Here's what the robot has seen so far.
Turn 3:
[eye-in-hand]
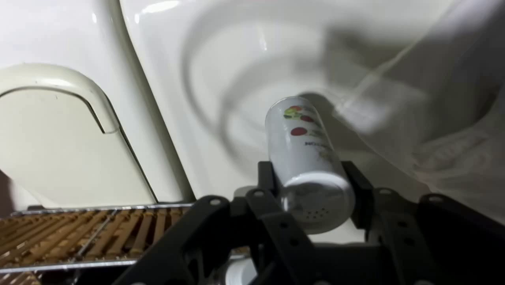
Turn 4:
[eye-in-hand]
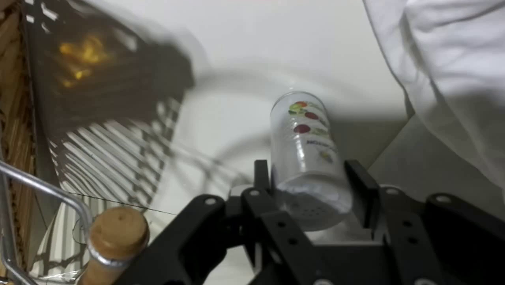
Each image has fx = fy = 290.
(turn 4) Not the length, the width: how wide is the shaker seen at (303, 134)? about 3.7 centimetres
